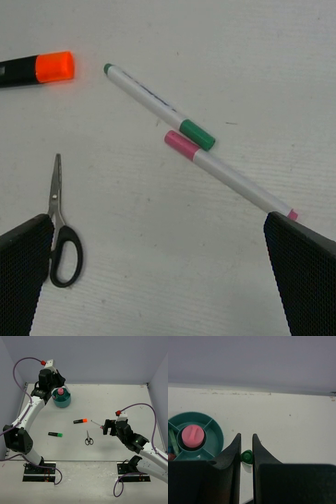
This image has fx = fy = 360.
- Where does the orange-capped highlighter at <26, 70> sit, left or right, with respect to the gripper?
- Left.
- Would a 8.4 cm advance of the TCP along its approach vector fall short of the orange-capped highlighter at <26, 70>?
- Yes.
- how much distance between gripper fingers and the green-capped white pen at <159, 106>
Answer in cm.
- 18.1 cm.
